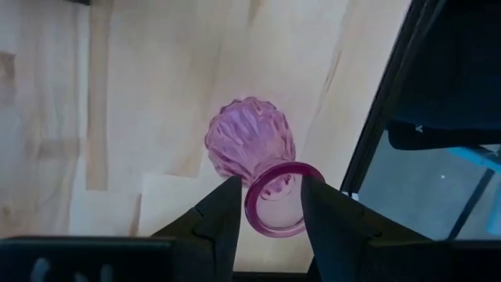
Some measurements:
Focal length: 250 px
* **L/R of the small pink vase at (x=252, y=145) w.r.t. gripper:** Left
